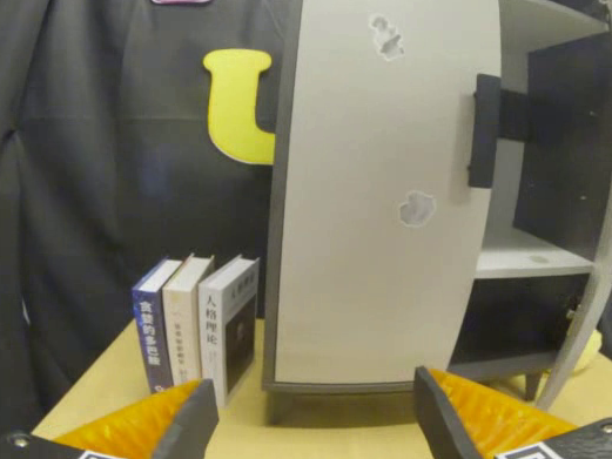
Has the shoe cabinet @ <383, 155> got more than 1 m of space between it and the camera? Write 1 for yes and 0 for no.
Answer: 0
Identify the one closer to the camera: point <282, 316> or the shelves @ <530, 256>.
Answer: Point <282, 316>, it seems.
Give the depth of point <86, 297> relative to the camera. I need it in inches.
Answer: Close to 36.0 in.
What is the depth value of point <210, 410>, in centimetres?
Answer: 14.8 cm from the camera.
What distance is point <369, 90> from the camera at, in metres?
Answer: I'd say 0.409 m.
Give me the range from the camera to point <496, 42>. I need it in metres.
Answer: 0.390 m, roughly.
